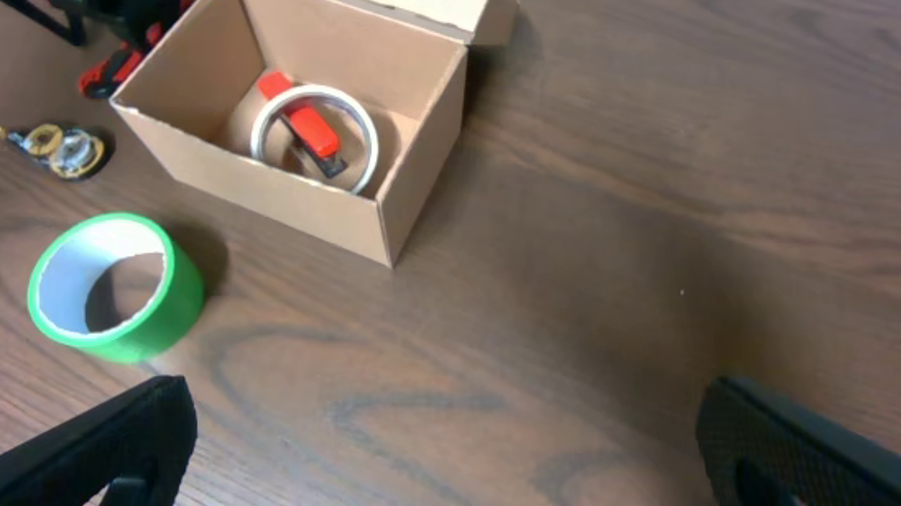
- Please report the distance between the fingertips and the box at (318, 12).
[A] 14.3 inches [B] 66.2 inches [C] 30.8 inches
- A
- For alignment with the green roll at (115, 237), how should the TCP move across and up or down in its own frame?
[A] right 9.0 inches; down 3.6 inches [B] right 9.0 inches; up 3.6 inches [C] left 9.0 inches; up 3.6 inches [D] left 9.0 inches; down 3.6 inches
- D
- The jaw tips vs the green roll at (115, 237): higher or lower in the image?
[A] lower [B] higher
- A
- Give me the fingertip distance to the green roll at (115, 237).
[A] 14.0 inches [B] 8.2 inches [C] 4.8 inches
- A
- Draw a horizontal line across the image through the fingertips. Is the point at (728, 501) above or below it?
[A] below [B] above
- A
